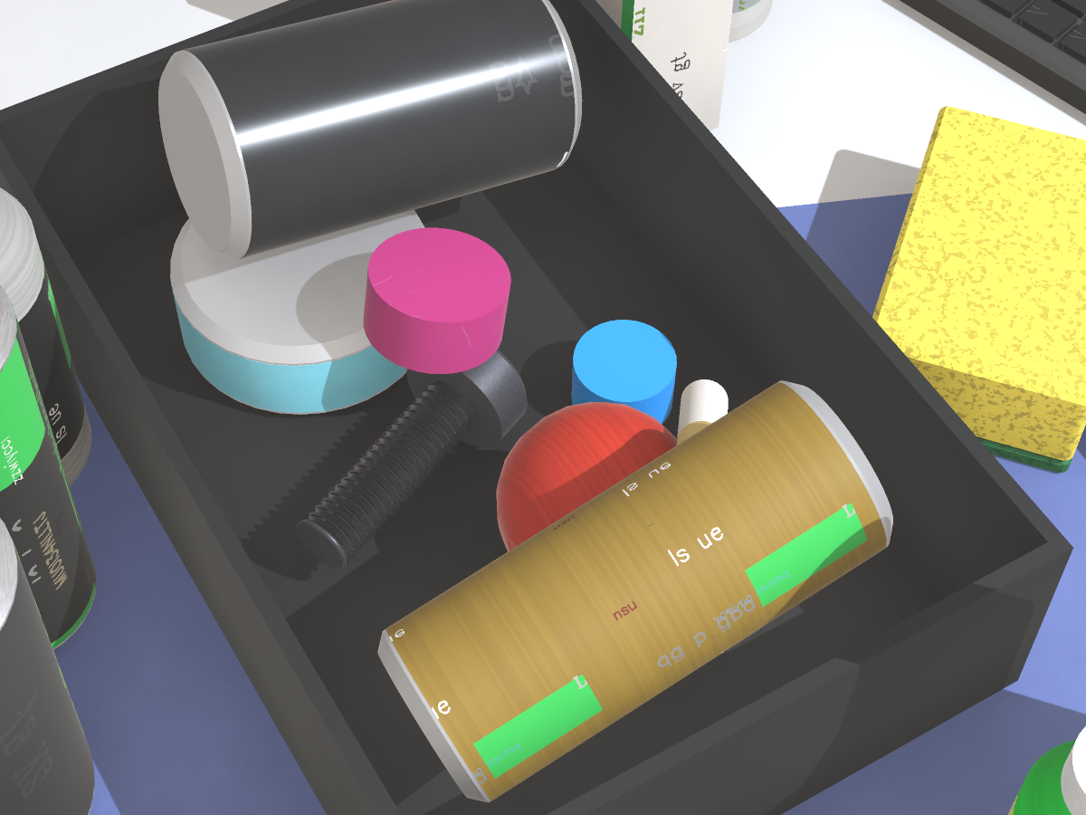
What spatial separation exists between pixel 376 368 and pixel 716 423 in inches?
5.94

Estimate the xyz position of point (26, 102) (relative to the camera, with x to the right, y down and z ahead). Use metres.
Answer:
(-0.164, -0.097, 0.646)

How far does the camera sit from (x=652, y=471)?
534mm

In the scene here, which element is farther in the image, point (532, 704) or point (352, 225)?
point (352, 225)

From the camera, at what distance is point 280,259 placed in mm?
657

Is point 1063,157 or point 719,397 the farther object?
point 1063,157

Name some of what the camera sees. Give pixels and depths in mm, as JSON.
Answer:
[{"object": "sponge", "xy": [997, 283], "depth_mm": 652}]

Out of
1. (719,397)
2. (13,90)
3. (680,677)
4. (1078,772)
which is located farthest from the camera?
(13,90)

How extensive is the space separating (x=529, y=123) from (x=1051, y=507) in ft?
0.678

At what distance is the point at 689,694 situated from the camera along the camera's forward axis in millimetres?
605

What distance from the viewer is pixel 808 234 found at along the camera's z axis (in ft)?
2.350

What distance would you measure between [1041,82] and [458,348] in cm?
27.4

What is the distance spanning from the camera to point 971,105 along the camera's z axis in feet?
2.481

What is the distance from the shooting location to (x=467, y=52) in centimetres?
62.9

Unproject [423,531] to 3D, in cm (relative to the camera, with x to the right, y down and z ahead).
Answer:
(-3.8, 3.9, 63.7)

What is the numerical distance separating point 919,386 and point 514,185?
198mm

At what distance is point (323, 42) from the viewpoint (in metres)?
0.619

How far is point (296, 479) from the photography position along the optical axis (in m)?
0.648
